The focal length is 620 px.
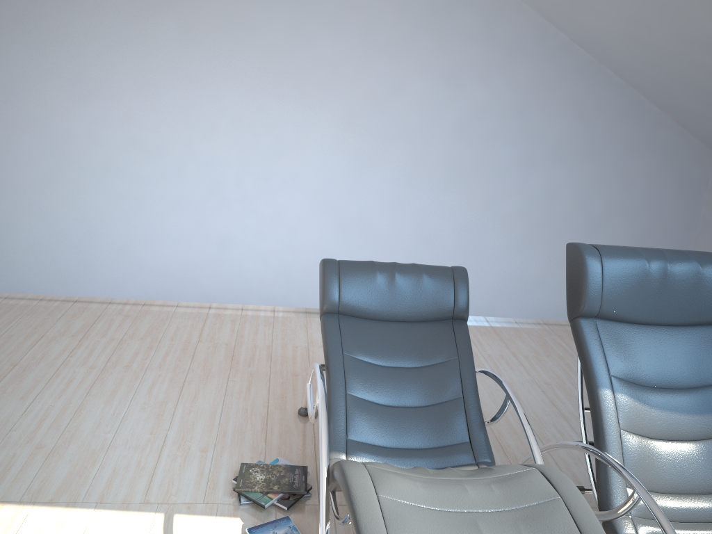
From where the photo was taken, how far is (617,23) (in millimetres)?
3695

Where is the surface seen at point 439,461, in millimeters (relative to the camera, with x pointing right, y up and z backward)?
(338, -791, -2509)

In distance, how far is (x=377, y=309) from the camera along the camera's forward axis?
2962mm

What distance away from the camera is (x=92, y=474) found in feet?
9.10

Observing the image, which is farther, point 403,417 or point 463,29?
point 463,29

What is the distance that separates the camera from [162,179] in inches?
177

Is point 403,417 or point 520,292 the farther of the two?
point 520,292

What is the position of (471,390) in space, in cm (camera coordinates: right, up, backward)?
(51, -54, -271)

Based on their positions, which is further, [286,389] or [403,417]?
[286,389]

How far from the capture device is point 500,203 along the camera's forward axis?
4801 mm

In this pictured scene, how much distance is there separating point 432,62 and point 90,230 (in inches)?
110

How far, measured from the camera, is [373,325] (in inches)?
116

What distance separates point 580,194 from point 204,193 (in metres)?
2.89

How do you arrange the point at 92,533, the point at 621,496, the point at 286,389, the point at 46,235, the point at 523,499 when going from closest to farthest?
the point at 523,499, the point at 621,496, the point at 92,533, the point at 286,389, the point at 46,235

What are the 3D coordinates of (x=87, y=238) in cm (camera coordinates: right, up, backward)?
(-198, 21, -456)

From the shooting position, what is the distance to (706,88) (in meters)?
3.78

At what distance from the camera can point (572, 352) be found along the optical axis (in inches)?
182

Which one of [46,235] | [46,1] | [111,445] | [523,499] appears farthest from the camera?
[46,235]

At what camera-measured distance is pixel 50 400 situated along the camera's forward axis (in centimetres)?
333

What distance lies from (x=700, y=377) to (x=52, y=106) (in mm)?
4207

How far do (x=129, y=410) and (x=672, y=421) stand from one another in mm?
2607

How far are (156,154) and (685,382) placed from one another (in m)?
3.61

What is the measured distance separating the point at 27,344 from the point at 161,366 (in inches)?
35.8
